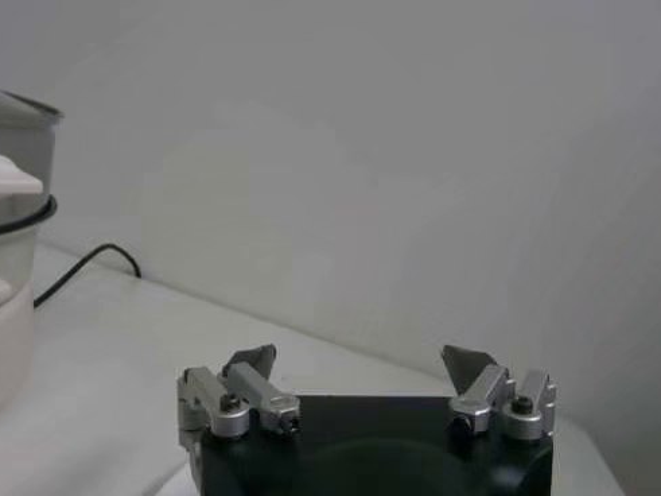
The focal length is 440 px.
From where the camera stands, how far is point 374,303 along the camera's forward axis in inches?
22.00

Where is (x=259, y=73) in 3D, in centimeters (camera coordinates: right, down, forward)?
(-8.8, -21.6, 54.8)

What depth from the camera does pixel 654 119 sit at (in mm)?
445

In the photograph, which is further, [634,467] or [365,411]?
[634,467]

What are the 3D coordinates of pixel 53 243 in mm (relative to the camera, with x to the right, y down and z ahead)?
(-417, -7, 668)

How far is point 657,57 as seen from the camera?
17.12 inches

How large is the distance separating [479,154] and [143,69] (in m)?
0.446

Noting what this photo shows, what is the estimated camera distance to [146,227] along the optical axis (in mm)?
623

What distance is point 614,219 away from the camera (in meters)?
0.472

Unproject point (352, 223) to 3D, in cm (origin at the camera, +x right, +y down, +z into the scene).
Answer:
(2.7, -3.1, 54.7)

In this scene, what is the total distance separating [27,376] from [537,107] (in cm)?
55.4

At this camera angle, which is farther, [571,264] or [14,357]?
[571,264]

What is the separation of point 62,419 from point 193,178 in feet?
1.107

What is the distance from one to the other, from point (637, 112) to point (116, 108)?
24.94 inches

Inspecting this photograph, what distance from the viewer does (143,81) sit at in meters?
0.589

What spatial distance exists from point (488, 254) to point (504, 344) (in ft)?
0.372

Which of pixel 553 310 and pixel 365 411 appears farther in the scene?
pixel 553 310

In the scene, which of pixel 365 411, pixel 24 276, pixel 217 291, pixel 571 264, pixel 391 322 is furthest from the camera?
pixel 217 291

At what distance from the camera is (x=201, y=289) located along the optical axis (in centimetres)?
61.8

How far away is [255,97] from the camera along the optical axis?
55.5cm

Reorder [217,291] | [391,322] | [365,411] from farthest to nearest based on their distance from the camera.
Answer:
[217,291]
[391,322]
[365,411]

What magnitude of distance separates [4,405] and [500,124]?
0.529m

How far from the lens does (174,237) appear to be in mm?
615
